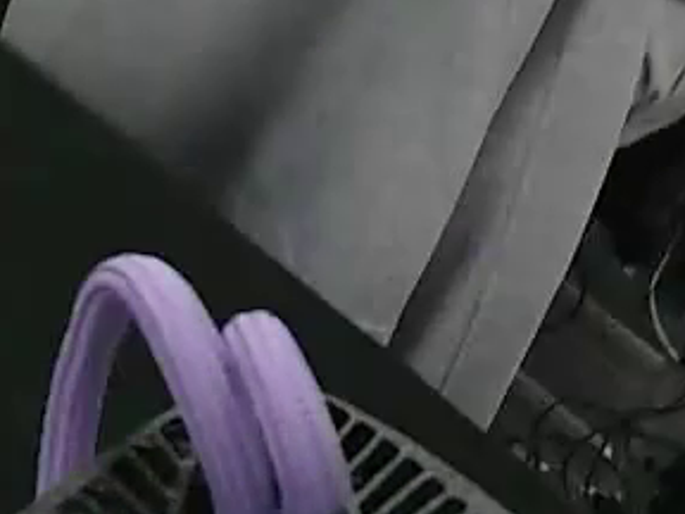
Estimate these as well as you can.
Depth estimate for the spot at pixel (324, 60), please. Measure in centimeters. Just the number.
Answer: 60.4
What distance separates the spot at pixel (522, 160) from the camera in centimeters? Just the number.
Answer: 62.8
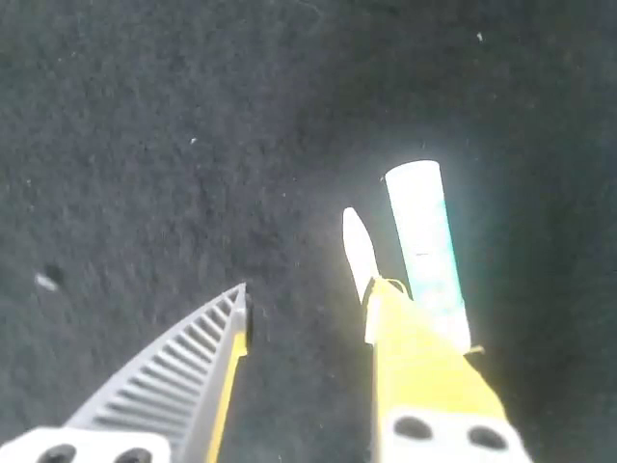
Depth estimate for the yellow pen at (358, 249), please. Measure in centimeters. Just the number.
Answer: 18.5
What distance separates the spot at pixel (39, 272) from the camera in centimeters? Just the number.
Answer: 19.1
